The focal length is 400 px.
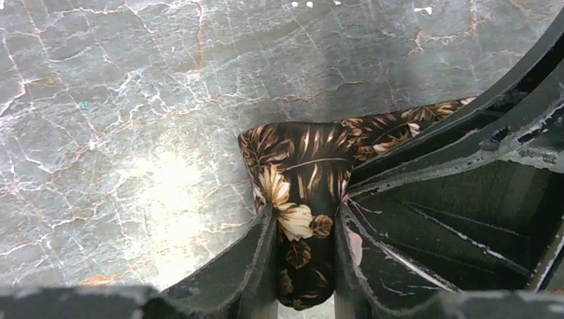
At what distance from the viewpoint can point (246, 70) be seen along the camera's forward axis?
0.637 ft

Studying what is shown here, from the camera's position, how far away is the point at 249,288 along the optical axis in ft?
0.26

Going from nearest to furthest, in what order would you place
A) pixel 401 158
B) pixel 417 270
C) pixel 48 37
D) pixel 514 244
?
pixel 417 270 < pixel 514 244 < pixel 401 158 < pixel 48 37

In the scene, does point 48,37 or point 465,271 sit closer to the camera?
point 465,271

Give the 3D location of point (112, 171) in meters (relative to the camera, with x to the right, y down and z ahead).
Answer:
(-0.078, 0.005, 0.192)

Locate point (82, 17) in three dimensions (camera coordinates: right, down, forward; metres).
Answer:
(-0.089, -0.064, 0.188)

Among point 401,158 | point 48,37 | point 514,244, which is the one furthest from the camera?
point 48,37

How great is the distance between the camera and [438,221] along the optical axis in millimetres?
136

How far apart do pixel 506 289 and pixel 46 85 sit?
0.20 m

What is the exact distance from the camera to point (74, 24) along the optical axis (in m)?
0.19

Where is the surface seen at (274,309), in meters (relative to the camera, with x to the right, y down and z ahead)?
(-0.002, 0.047, 0.127)

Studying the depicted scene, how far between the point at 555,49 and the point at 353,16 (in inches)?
3.96

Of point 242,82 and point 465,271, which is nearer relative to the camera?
point 465,271

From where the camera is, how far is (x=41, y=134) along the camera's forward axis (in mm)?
189

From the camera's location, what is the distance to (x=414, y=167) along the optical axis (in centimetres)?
13.4

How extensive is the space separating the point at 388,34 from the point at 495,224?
11.0 cm

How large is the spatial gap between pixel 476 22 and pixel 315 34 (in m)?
0.09

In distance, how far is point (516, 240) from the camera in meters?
0.12

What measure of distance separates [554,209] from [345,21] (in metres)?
0.13

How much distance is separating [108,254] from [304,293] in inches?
4.46

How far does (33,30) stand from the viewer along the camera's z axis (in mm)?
187

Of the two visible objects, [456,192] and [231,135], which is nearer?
[456,192]

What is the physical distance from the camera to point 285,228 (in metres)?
0.12
